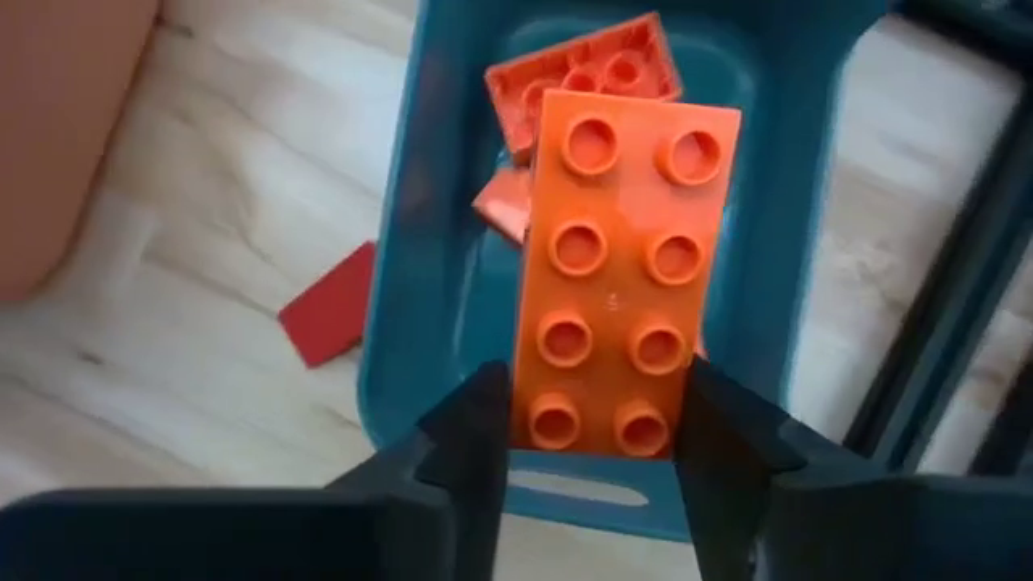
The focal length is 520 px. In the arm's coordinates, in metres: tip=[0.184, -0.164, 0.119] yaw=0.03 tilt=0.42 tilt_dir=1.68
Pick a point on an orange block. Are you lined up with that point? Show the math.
Orange block: at (622, 257)
Spot straight below the gripper: (572, 383)
Offset right in the picture ≈ 0.007 m
Offset up in the picture ≈ 0.024 m
Picture right, in the arm's axes = (cos(yaw), sin(yaw)) = (cos(0.03), sin(0.03)) = (1.000, 0.030)
Picture up, in the arm's axes = (-sin(yaw), cos(yaw)) = (-0.030, 1.000)
Move = offset right · picture right + offset up · picture up = 0.007 · (1.000, 0.030) + 0.024 · (-0.030, 1.000) = (0.006, 0.024) m
New position = tip + move = (0.184, -0.164) + (0.006, 0.024) = (0.190, -0.140) m
Distance to move = √(0.006² + 0.024²) = 0.025 m
Lined up (within 0.02 m)? 0.025 ≥ 0.02, so no
